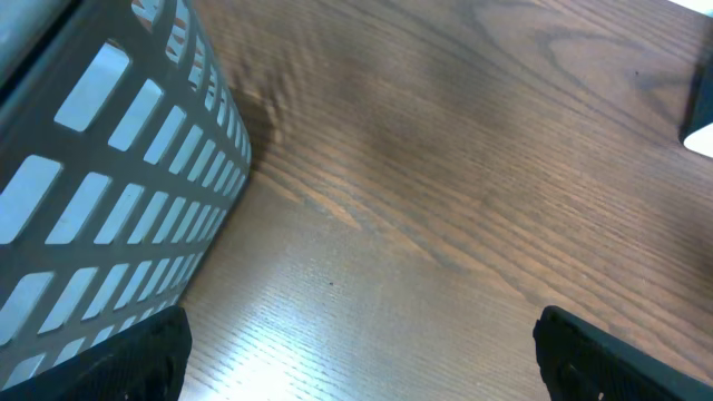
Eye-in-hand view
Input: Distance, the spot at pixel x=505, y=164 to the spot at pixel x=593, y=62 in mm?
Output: approx. 145mm
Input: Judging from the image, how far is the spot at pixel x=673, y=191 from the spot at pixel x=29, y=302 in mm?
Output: approx. 474mm
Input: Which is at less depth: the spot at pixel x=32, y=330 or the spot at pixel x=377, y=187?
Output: the spot at pixel x=32, y=330
